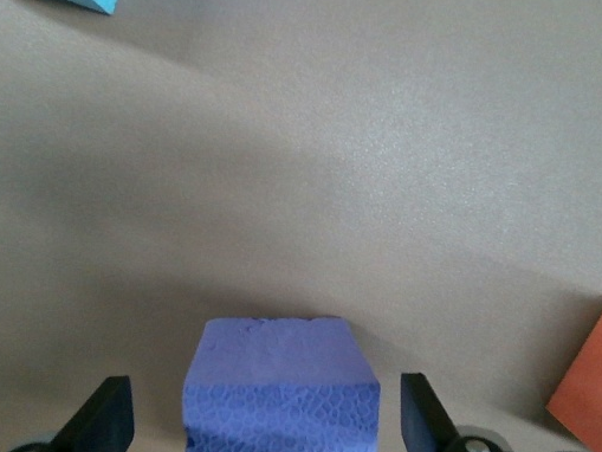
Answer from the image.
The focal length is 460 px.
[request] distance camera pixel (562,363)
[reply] 8.1 inches
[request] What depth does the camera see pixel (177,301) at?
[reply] 7.5 inches
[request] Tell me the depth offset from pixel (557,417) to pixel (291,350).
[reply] -1.6 inches
